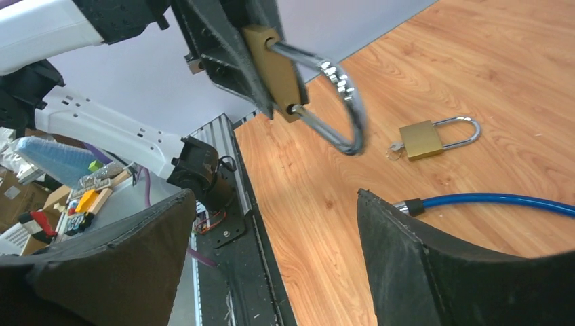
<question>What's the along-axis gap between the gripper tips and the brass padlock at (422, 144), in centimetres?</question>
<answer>22.6</answer>
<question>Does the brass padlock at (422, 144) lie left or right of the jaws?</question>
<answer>right</answer>
